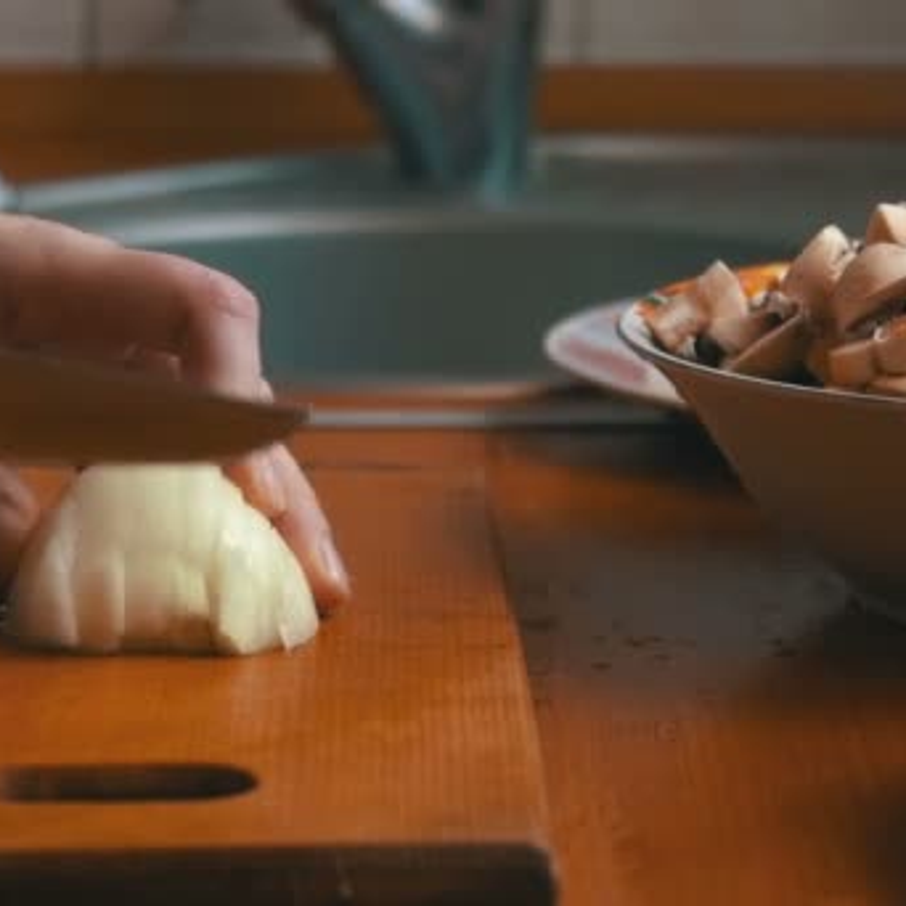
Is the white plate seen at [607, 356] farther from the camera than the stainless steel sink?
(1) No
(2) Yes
1
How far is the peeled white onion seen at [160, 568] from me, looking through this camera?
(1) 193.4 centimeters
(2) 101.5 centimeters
2
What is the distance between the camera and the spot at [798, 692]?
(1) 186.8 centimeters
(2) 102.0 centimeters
2
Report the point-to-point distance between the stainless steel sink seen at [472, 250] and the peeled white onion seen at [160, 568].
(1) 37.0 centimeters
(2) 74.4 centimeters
2
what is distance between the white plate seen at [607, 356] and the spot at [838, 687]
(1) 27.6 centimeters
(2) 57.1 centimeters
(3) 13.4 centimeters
1
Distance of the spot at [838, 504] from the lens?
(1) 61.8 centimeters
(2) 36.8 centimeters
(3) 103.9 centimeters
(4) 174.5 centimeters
3
